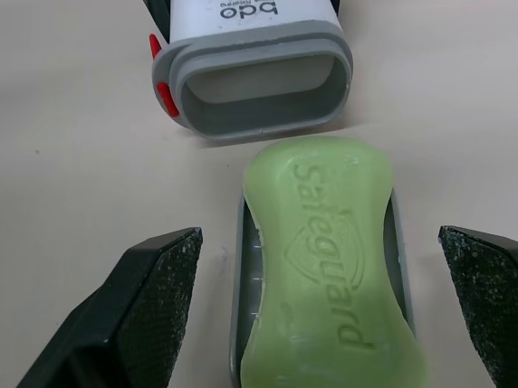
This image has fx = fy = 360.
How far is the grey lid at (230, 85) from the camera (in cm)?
12.1
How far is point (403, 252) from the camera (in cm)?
11.0
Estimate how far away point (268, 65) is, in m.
0.119
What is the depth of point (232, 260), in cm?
11.5
